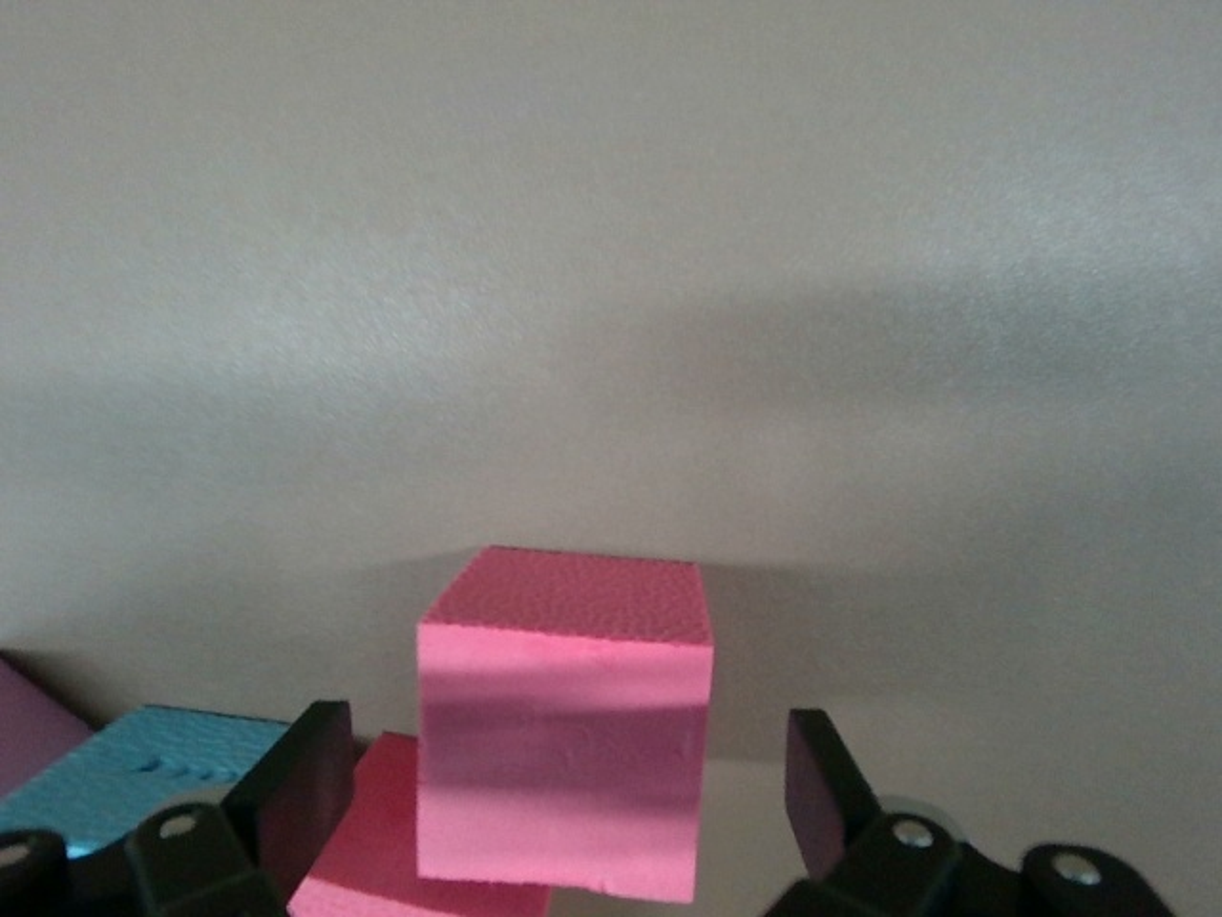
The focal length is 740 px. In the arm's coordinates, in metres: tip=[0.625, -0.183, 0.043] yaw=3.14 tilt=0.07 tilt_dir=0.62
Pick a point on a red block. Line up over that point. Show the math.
Red block: pixel (371, 862)
Where the gripper would land: (570, 746)
Gap right in the picture: about -0.047 m
Gap up in the picture: about -0.029 m
Picture right, in the arm's axes = (cos(yaw), sin(yaw)) = (cos(3.14), sin(3.14)) = (-1.000, 0.002)
Picture up, in the arm's axes = (-sin(yaw), cos(yaw)) = (-0.002, -1.000)
Move = gap right * picture right + gap up * picture up = -0.047 * (-1.000, 0.002) + (-0.029) * (-0.002, -1.000) = (0.047, 0.029) m
Target = tip + move = (0.625, -0.183) + (0.047, 0.029) = (0.672, -0.154) m
Length of the move = sqrt(0.047^2 + 0.029^2) = 0.055 m
Lined up already (within 0.02 m)? 0.055 >= 0.02, so no
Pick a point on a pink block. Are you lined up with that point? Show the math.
Pink block: pixel (566, 715)
Where the gripper would land: (570, 746)
Gap right in the picture: about 0.001 m
Gap up in the picture: about 0.013 m
Picture right, in the arm's axes = (cos(yaw), sin(yaw)) = (cos(3.14), sin(3.14)) = (-1.000, 0.002)
Picture up, in the arm's axes = (-sin(yaw), cos(yaw)) = (-0.002, -1.000)
Move = gap right * picture right + gap up * picture up = 0.001 * (-1.000, 0.002) + 0.013 * (-0.002, -1.000) = (-0.001, -0.013) m
Target = tip + move = (0.625, -0.183) + (-0.001, -0.013) = (0.624, -0.196) m
Length of the move = sqrt((-0.001)^2 + (-0.013)^2) = 0.013 m
Lined up (within 0.02 m)? 0.013 < 0.02, so yes
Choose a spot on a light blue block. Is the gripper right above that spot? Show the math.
Light blue block: pixel (132, 757)
Where the gripper would land: (570, 746)
Gap right in the picture: about -0.123 m
Gap up in the picture: about -0.018 m
Picture right, in the arm's axes = (cos(yaw), sin(yaw)) = (cos(3.14), sin(3.14)) = (-1.000, 0.002)
Picture up, in the arm's axes = (-sin(yaw), cos(yaw)) = (-0.002, -1.000)
Move = gap right * picture right + gap up * picture up = -0.123 * (-1.000, 0.002) + (-0.018) * (-0.002, -1.000) = (0.123, 0.018) m
Target = tip + move = (0.625, -0.183) + (0.123, 0.018) = (0.748, -0.165) m
Length of the move = sqrt(0.123^2 + 0.018^2) = 0.124 m
Lined up (within 0.02 m)? 0.124 >= 0.02, so no
